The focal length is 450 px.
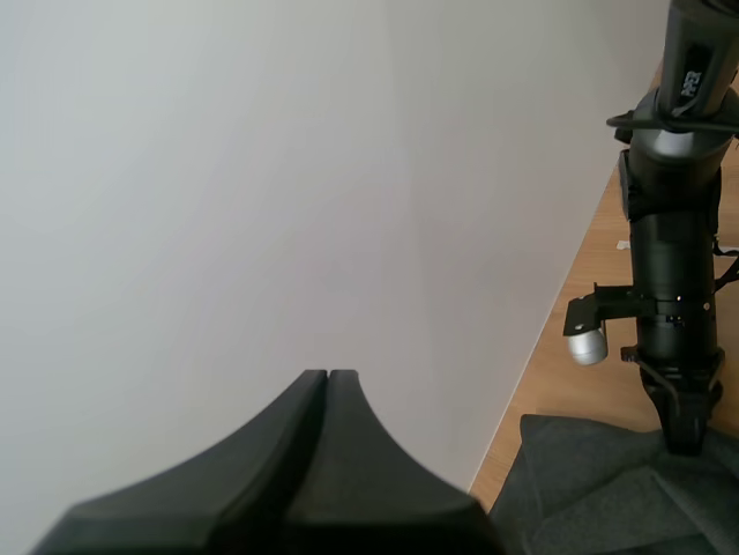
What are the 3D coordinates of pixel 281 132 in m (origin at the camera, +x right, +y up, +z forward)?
(-0.093, 0.137, 0.431)

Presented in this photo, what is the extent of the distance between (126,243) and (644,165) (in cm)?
42.2

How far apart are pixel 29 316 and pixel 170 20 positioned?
0.273 metres

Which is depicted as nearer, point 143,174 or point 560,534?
point 143,174

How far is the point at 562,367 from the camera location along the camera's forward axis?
22.01 inches

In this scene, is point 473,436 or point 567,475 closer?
point 567,475

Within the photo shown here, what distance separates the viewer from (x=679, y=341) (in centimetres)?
34.7

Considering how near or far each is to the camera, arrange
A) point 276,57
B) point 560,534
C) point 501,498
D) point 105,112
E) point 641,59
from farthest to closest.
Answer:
point 641,59 > point 501,498 > point 560,534 > point 276,57 > point 105,112

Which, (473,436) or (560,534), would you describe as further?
(473,436)

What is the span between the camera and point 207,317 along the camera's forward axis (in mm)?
425

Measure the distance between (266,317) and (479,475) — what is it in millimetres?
364

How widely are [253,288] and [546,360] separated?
0.384 m

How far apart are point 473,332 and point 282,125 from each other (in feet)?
1.090

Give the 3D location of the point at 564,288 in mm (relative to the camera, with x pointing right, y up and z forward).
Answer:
(254, -18, 611)

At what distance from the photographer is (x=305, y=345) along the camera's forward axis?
1.548 ft

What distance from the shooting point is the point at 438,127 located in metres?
0.504

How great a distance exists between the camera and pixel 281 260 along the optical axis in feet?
1.473

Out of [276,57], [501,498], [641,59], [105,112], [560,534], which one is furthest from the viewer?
[641,59]

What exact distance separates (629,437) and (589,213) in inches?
12.06

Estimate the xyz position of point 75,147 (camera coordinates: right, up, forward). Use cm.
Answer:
(-24.5, 10.3, 36.0)

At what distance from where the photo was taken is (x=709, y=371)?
341mm

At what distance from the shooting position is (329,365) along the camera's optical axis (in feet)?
1.592

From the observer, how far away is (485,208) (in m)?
0.547
